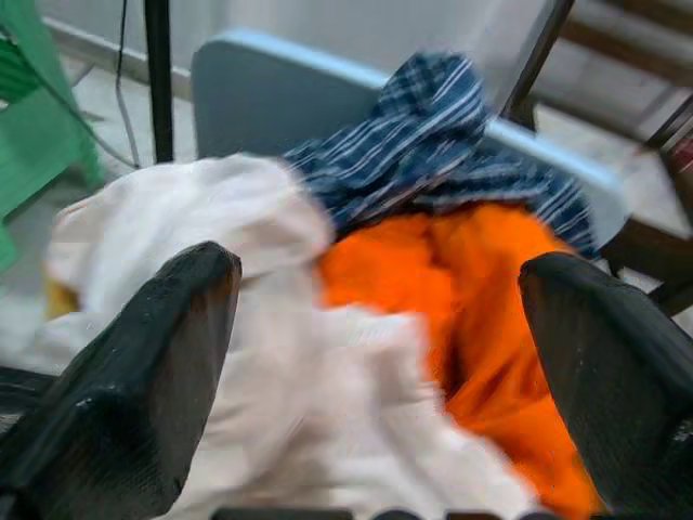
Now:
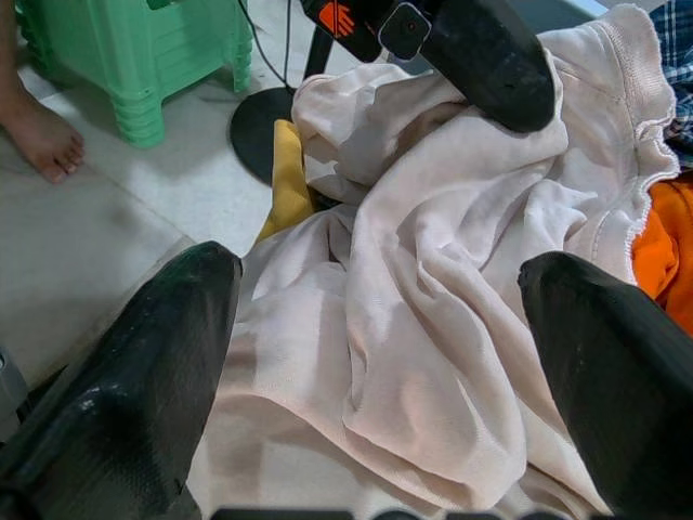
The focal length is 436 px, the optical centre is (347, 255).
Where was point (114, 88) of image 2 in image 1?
out of view
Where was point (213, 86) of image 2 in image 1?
[64, 187]
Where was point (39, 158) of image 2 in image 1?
out of view
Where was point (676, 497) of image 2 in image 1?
on the gripper
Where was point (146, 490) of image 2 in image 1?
on the gripper
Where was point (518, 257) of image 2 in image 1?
[265, 372]
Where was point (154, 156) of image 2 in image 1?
[9, 279]
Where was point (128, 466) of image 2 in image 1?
on the gripper
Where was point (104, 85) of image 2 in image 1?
out of view
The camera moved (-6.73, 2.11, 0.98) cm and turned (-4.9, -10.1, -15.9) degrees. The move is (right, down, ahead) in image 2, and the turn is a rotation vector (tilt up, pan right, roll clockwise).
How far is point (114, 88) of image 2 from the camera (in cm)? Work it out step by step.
In image 1: out of view, so can't triangulate
Depth by eye ≈ 79.5 cm
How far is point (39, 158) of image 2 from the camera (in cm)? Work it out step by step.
In image 1: out of view, so can't triangulate
Depth by eye ≈ 81.1 cm
